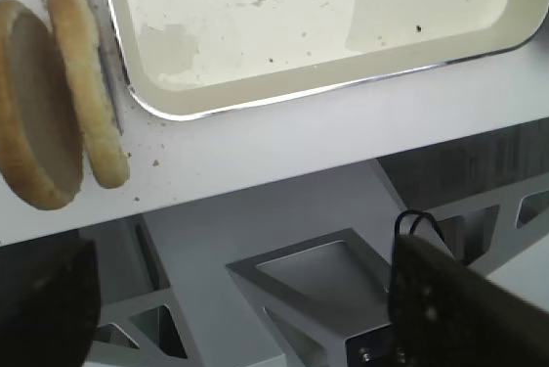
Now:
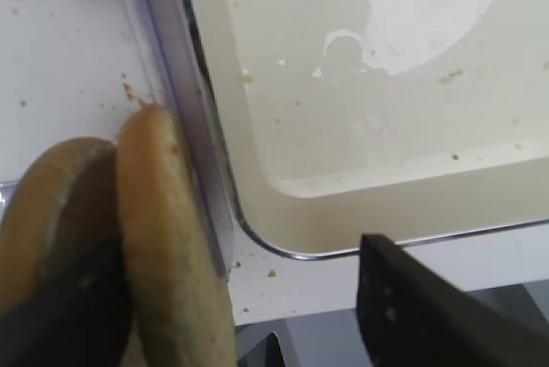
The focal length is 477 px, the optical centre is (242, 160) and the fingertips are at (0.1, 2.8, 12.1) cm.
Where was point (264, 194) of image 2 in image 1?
[146, 83]
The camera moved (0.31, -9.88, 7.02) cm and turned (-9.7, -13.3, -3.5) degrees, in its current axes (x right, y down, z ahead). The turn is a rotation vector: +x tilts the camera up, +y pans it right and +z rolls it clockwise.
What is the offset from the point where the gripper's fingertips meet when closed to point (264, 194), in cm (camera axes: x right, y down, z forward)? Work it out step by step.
Match in image 1: (146, 83)
Lens distortion: small
Without the rotation = (146, 83) rotated by (9.7, 13.3, 3.5) degrees = (264, -4)
Shift in y = -4 - 194 = -198 px
Pixels from centre = -4 - 160 = -164 px
Depth = (focal length * move down - pixels from centre * move ahead) / shift = (477 * (-9.88) - (-164) * 7.02) / (-198) = (-4712.76 - (-1151.28)) / (-198) = -3561.48 / (-198) = 18.0 cm
Right of the camera = (x - centre x) * depth / focal length = (264 - 242) * 18.0 / 477 = 0.8 cm
Down from the camera = (y - centre y) * depth / focal length = (194 - 160) * 18.0 / 477 = 1.3 cm
Offset = (right, down, depth) - fingertips = (0.8, 1.3, 18.0) - (0.1, 2.8, 12.1) = (0.7, -1.5, 5.9) cm
Is that point where the fingertips would close? no
